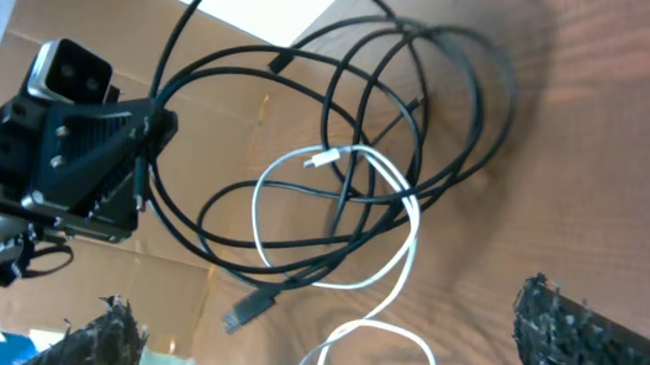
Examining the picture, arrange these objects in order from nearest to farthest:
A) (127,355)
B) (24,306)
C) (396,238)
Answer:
(127,355)
(396,238)
(24,306)

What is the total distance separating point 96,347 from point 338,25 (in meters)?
0.717

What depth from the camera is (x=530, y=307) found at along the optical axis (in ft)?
0.284

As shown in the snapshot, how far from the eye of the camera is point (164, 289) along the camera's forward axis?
0.924 meters

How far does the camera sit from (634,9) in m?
0.239

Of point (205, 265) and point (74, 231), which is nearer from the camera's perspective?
point (74, 231)

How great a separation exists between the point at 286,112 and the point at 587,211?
67.1cm

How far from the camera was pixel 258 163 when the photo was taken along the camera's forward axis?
0.915 meters

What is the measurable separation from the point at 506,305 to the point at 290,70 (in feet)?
2.518

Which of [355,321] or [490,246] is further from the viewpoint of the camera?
[355,321]

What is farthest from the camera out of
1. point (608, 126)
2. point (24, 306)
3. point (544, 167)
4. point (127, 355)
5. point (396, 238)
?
point (24, 306)

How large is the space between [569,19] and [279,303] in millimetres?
467

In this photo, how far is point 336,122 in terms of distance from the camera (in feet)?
1.916

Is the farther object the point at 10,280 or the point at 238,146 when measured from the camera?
the point at 238,146

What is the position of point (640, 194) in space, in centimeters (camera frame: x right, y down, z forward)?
(16.0, 0.6, 20.5)

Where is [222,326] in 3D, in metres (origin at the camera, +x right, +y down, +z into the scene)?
(-0.200, 0.280, 0.773)

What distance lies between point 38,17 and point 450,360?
101.6cm

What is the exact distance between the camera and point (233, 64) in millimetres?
1003

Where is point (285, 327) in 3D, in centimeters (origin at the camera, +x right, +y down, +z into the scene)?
(-5.2, 19.0, 52.4)

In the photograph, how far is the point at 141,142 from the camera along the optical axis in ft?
0.686

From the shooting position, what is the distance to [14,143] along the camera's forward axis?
8.33 inches

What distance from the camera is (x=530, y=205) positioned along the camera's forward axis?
0.259 meters

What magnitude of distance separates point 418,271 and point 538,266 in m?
0.106
